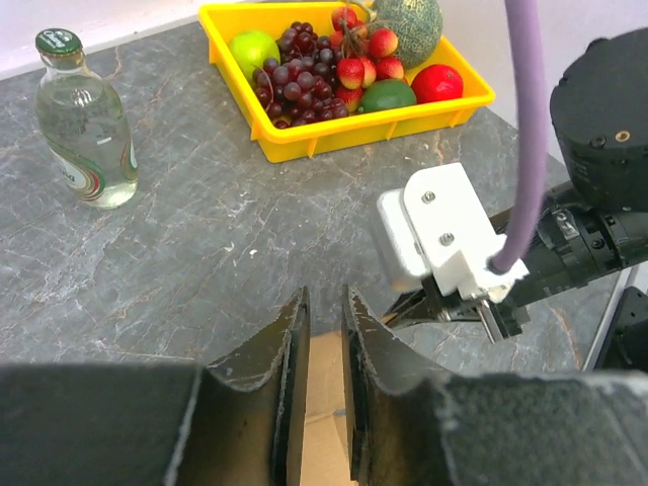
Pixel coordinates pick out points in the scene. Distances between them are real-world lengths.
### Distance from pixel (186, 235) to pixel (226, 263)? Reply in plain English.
In the real scene, pixel (226, 263) and pixel (186, 235) are separated by 5.1 centimetres, point to point.

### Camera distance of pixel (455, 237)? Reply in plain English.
From the look of it, pixel (455, 237) is 16.0 centimetres from the camera.

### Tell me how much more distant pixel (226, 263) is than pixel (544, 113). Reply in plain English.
Along the optical axis, pixel (226, 263) lies beyond pixel (544, 113) by 30.3 centimetres.

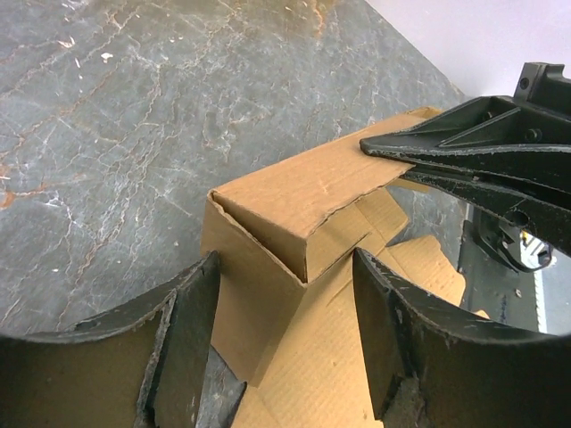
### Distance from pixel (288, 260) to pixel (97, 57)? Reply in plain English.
In the real scene, pixel (97, 57) and pixel (288, 260) are separated by 22.9 centimetres, point to point.

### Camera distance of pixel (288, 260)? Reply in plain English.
From the look of it, pixel (288, 260) is 12.3 centimetres from the camera.

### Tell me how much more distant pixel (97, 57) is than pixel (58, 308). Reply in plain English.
Along the optical axis, pixel (97, 57) lies beyond pixel (58, 308) by 8.4 centimetres.

